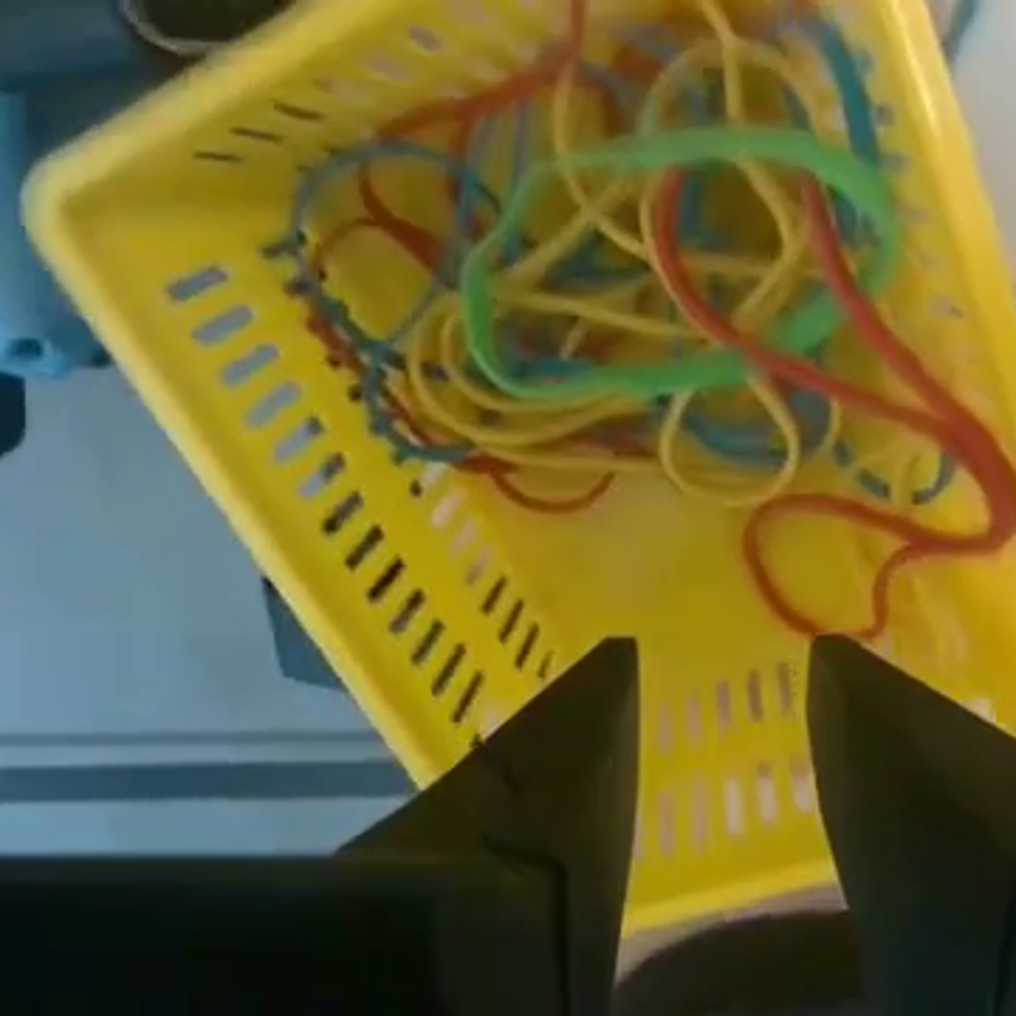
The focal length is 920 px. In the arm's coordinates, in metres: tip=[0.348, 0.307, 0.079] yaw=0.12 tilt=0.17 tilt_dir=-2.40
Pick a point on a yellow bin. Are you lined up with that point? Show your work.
Yellow bin: pixel (455, 594)
Spot straight below the gripper: (748, 434)
Offset right in the picture ≈ -0.055 m
Offset up in the picture ≈ -0.027 m
Picture right, in the arm's axes = (cos(yaw), sin(yaw)) = (cos(0.12), sin(0.12)) = (0.993, 0.120)
Picture up, in the arm's axes = (-sin(yaw), cos(yaw)) = (-0.120, 0.993)
Move = offset right × picture right + offset up × picture up = -0.055 × (0.993, 0.120) + (-0.027) × (-0.120, 0.993) = (-0.051, -0.033) m
Target = tip + move = (0.348, 0.307) + (-0.051, -0.033) = (0.297, 0.274) m
Length of the move = √((-0.051)² + (-0.033)²) = 0.061 m
Lined up (within 0.02 m)? 0.061 ≥ 0.02, so no
